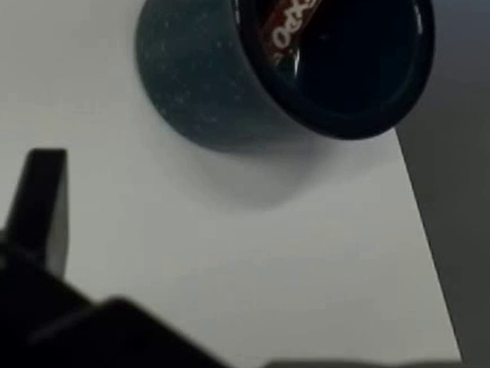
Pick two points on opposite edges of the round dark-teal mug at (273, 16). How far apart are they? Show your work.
Physical size ≈ 12.8 cm
Opposite edges: (136, 30), (430, 2)
Size in pixels = √((430 − 136)² + (30 − 2)²) = 295 px
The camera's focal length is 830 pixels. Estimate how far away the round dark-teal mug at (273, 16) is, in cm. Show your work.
Distance = focal length × physical size ÷ size in pixels = 830 × 12.8 ÷ 295 = 36.0 cm
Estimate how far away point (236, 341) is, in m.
0.391
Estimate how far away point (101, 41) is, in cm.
38.4
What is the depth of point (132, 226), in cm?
37.6
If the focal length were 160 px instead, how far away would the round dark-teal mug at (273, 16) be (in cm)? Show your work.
Distance = focal length × physical size ÷ size in pixels = 160 × 12.8 ÷ 295 = 6.9 cm
